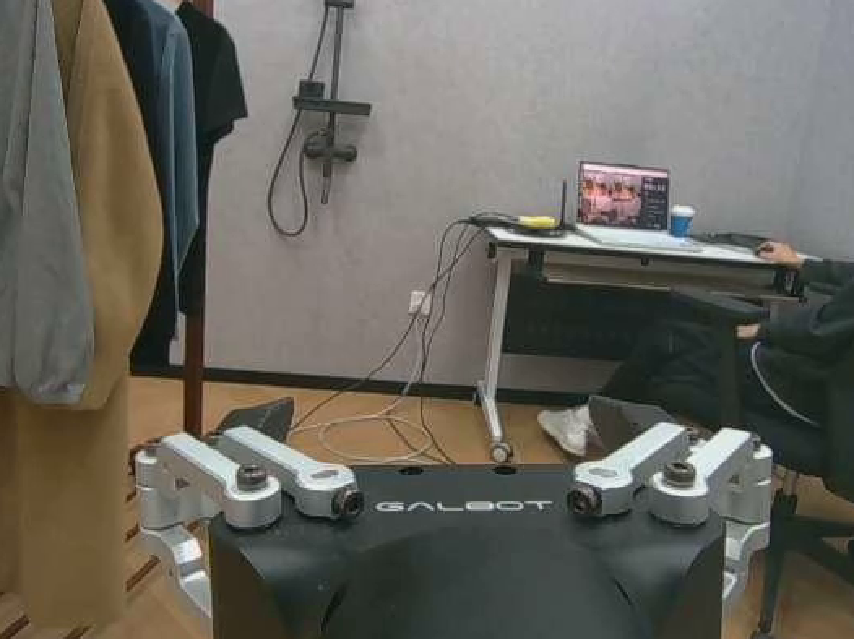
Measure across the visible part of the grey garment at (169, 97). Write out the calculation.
Real size ≈ 41.4 cm
Opposite edges: (155, 0), (191, 237)
Size in the image = √((191 - 155)² + (237 - 0)²) = 240 px
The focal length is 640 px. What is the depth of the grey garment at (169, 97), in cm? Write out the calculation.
Depth = focal length × real size / size in the image = 640 × 41.4 / 240 = 110.4 cm
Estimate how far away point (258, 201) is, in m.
2.379
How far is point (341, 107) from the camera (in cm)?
221.8
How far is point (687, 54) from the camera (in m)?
2.346
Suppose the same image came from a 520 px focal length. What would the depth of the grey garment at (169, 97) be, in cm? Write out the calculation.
Depth = focal length × real size / size in the image = 520 × 41.4 / 240 = 89.7 cm
